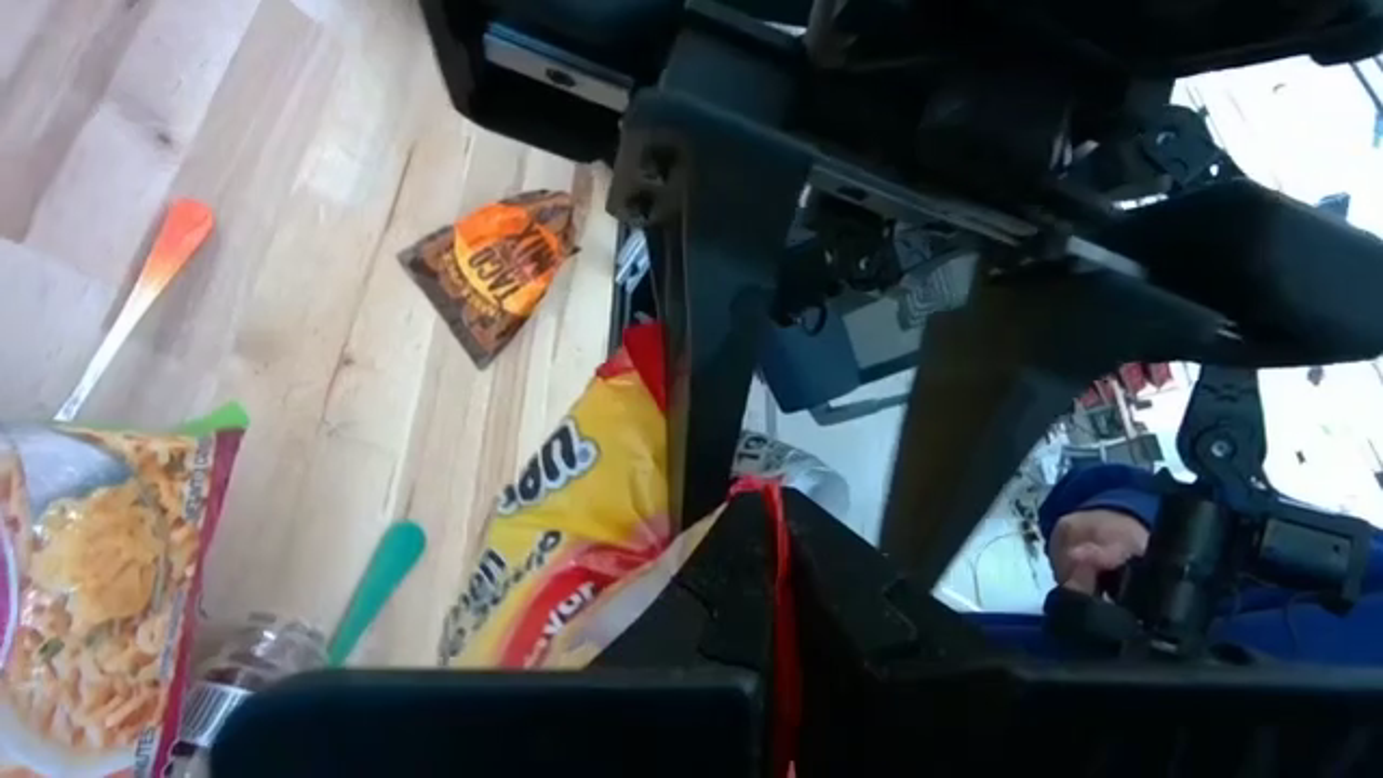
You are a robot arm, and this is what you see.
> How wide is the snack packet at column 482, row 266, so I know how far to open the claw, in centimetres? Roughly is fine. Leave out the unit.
7
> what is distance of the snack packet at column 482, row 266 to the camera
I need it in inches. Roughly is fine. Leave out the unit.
17
